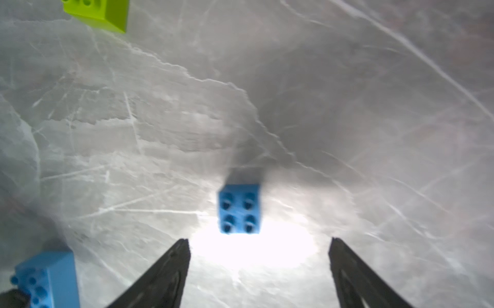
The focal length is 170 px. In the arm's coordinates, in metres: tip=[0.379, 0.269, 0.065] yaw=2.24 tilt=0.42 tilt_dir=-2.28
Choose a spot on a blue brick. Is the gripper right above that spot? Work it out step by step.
Blue brick: at (239, 204)
Going straight down, the gripper lands at: (259, 220)
Gap right in the image ≈ -0.015 m
Gap up in the image ≈ 0.012 m
Image right, in the arm's axes = (cos(yaw), sin(yaw)) = (cos(2.24), sin(2.24)) = (-0.620, 0.784)
Image up, in the arm's axes = (-sin(yaw), cos(yaw)) = (-0.784, -0.620)
Move = gap right × image right + gap up × image up = -0.015 × (-0.620, 0.784) + 0.012 × (-0.784, -0.620) = (0.000, -0.019) m
Target = tip + move = (0.379, 0.269) + (0.000, -0.019) = (0.379, 0.250) m
Length of the move = √(0.000² + (-0.019)²) = 0.019 m
Lined up (within 0.02 m)? 0.019 < 0.02, so yes
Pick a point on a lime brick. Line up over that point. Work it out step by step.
Lime brick: at (103, 14)
Going straight down, the gripper lands at: (259, 220)
Gap right in the image ≈ -0.112 m
Gap up in the image ≈ 0.137 m
Image right, in the arm's axes = (cos(yaw), sin(yaw)) = (cos(2.24), sin(2.24)) = (-0.620, 0.784)
Image up, in the arm's axes = (-sin(yaw), cos(yaw)) = (-0.784, -0.620)
Move = gap right × image right + gap up × image up = -0.112 × (-0.620, 0.784) + 0.137 × (-0.784, -0.620) = (-0.038, -0.173) m
Target = tip + move = (0.379, 0.269) + (-0.038, -0.173) = (0.341, 0.096) m
Length of the move = √((-0.038)² + (-0.173)²) = 0.177 m
Lined up already (within 0.02 m)? 0.177 ≥ 0.02, so no
